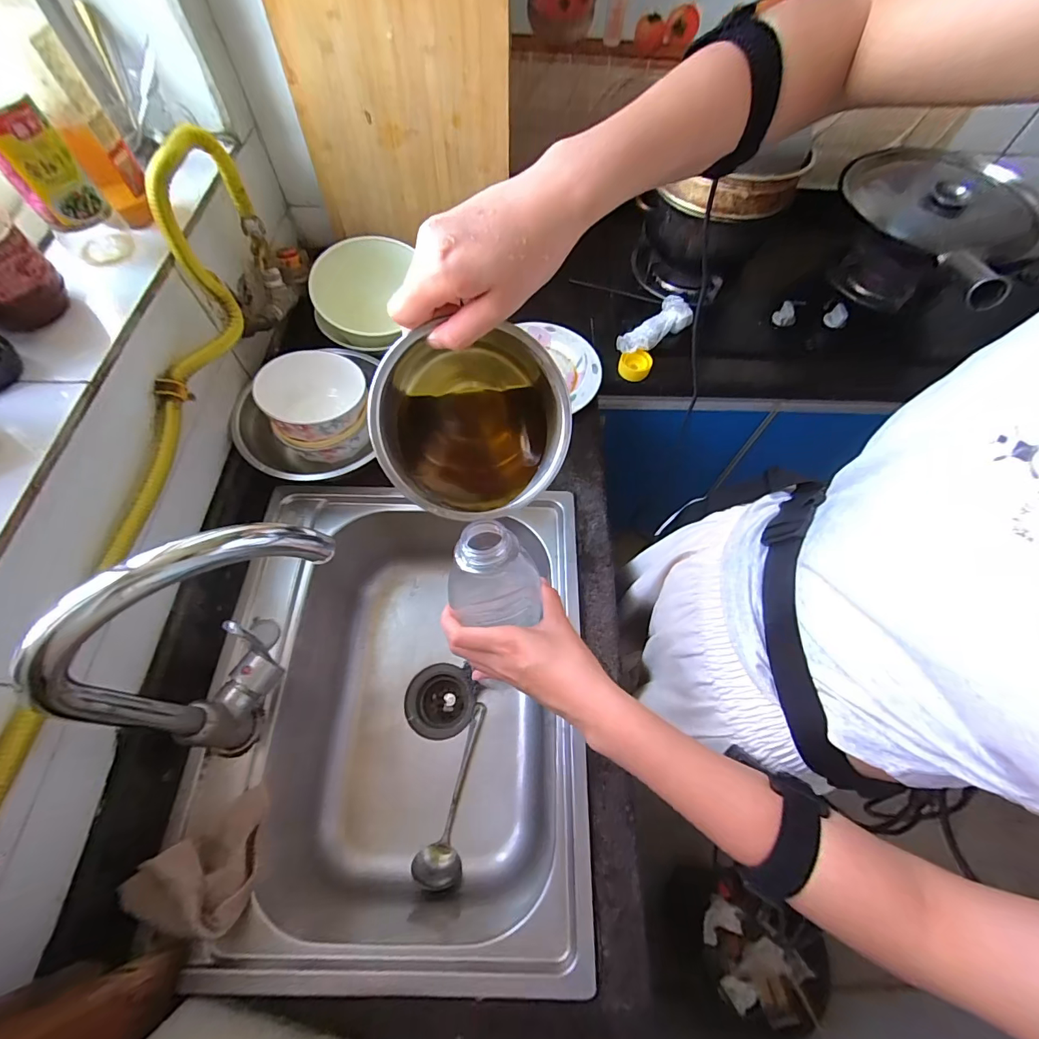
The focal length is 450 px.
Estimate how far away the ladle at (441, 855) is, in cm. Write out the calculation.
Edge pixels: (476, 703), (448, 891)
Physical size ≈ 26.7 cm
Size in pixels = √((476 - 448)² + (891 - 703)²) = 190 px
Depth = focal length × physical size / size in pixels = 450 × 26.7 / 190 = 63.2 cm
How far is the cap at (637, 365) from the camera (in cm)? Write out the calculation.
Edge pixels: (617, 365), (652, 365)
Physical size ≈ 6.1 cm
Size in pixels = 652 - 617 = 35 px
Depth = focal length × physical size / size in pixels = 450 × 6.1 / 35 = 78.4 cm
